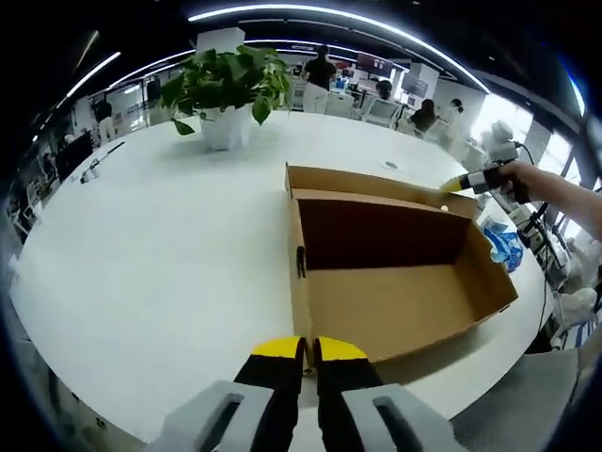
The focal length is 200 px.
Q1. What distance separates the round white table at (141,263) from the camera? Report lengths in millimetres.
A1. 212

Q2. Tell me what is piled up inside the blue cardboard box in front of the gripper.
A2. The cardboard box is brown rather than blue, and it looks empty inside.

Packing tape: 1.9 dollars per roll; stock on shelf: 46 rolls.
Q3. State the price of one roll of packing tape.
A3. 1.9 dollars

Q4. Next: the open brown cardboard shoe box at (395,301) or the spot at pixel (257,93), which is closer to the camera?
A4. open brown cardboard shoe box at (395,301)

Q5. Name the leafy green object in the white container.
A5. It is a potted plant.

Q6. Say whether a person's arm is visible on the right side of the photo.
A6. Yes, an arm reaches in from the right.

